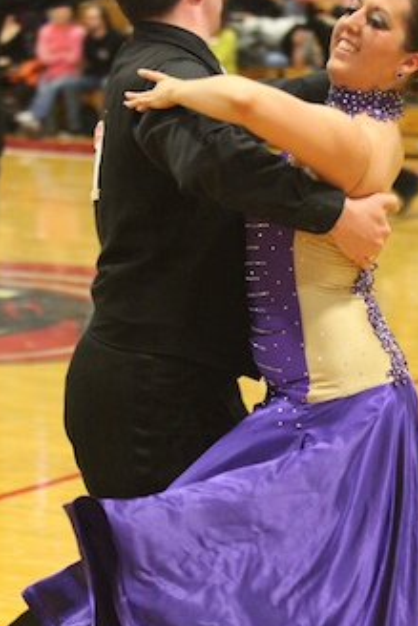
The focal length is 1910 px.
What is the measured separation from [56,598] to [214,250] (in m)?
0.67

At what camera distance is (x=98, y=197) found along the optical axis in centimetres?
350

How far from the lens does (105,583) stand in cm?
317

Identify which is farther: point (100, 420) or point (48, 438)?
point (48, 438)

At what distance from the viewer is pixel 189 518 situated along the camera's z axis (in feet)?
10.5

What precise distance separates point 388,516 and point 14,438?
3.51 m

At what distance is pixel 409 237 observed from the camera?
11299 mm

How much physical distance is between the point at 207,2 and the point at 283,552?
1009 mm

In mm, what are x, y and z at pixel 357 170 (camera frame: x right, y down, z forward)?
(254, -242, 3255)

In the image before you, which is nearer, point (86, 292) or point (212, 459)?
point (212, 459)

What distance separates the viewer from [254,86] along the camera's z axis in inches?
122

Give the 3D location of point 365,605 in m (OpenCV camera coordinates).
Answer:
(0.27, 0.50, 3.21)

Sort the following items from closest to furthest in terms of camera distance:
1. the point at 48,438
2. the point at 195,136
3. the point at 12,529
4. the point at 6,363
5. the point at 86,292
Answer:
the point at 195,136 < the point at 12,529 < the point at 48,438 < the point at 6,363 < the point at 86,292

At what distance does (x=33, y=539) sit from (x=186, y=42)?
7.61 feet

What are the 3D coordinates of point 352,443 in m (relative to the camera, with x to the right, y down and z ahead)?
(0.25, 0.23, 3.29)

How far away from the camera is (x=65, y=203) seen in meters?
12.6

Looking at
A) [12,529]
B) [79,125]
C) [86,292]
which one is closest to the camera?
[12,529]

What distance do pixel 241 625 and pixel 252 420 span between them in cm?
40

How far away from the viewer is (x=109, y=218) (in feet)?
11.3

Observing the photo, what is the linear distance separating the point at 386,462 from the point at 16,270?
22.7 ft

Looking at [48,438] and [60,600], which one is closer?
[60,600]

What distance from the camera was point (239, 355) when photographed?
3.49 m

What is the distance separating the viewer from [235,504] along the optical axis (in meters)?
3.23
